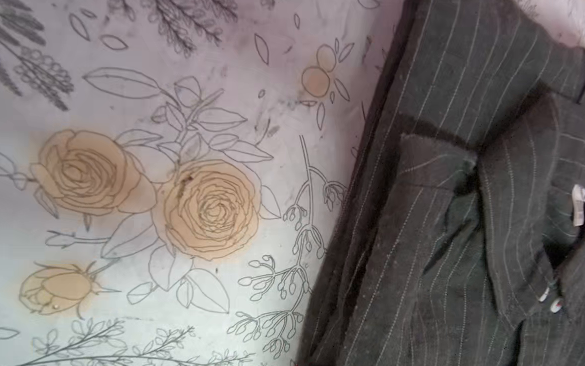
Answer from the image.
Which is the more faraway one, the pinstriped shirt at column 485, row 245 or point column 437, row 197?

The pinstriped shirt at column 485, row 245.

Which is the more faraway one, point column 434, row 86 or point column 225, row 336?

Point column 225, row 336.

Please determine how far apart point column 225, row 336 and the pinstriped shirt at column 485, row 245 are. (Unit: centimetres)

Roughly 13.5 cm.

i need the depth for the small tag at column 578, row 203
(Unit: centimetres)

Roughly 17.2 cm.

